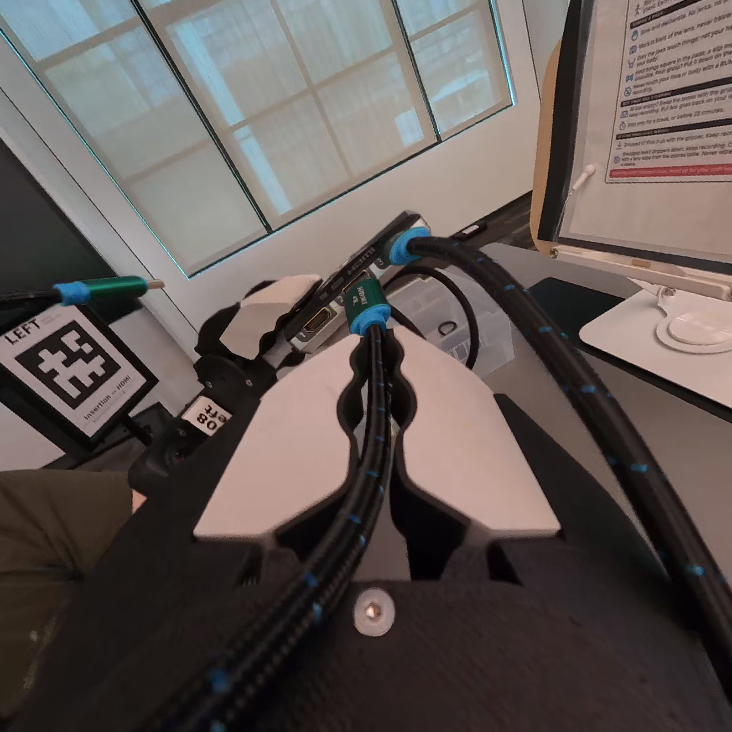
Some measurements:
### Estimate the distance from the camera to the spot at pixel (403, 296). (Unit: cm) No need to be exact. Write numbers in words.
Sixty-five centimetres.

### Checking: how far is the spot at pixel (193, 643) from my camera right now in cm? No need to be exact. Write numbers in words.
Five centimetres.

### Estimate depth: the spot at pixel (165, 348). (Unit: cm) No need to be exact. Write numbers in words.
Two hundred sixty-five centimetres.

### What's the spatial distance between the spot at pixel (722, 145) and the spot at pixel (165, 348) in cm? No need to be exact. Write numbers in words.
Two hundred ninety-two centimetres.

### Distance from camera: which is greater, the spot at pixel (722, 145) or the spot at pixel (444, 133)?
The spot at pixel (444, 133).

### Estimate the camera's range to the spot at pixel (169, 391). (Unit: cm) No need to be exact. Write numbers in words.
Two hundred seventy-eight centimetres.

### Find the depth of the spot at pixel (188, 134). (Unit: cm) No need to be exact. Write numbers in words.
Two hundred forty-six centimetres.

